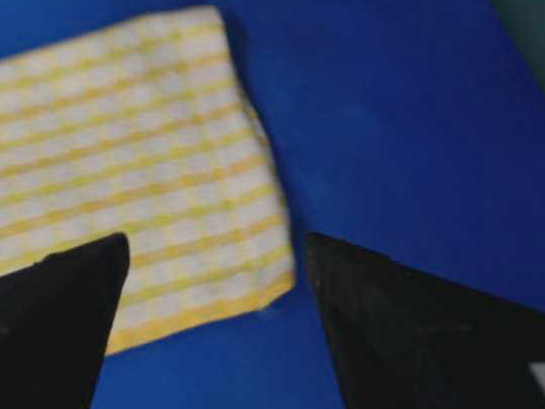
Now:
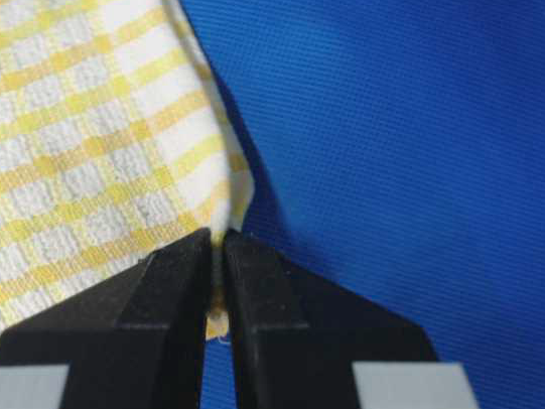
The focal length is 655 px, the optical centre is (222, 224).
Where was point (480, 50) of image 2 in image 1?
[469, 138]
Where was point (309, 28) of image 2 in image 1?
[358, 114]
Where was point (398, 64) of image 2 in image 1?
[415, 142]
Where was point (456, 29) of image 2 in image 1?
[454, 124]
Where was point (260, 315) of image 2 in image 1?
on the gripper
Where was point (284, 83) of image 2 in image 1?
[340, 146]
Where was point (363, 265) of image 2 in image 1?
hidden
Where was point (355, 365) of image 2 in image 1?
on the gripper
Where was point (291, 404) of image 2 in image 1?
on the gripper
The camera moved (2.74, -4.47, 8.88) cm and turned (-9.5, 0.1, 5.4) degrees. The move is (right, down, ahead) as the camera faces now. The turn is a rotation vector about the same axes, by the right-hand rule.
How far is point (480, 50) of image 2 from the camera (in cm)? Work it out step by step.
In image 1: (469, 138)
Lens distortion: small
Without the rotation = (469, 138) rotated by (9.5, -0.1, -5.4) degrees = (463, 0)
Parallax in y = 0 − 50 = -50 px
Pixels from centre = 0 − 224 = -224 px
Depth = (focal length × move down − pixels from centre × move ahead) ÷ parallax = (655 × (-4.47) − (-224) × 8.88) ÷ (-50) = (-2927.85 − (-1989.12)) ÷ (-50) = -938.73 ÷ (-50) = 18.8 cm
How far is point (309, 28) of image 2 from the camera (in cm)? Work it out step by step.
In image 1: (358, 114)
Lens distortion: small
Without the rotation = (358, 114) rotated by (9.5, -0.1, -5.4) degrees = (346, -15)
Parallax in y = -15 − 28 = -43 px
Pixels from centre = -15 − 224 = -239 px
Depth = (focal length × move down − pixels from centre × move ahead) ÷ parallax = (655 × (-4.47) − (-239) × 8.88) ÷ (-43) = (-2927.85 − (-2122.32)) ÷ (-43) = -805.53 ÷ (-43) = 18.7 cm
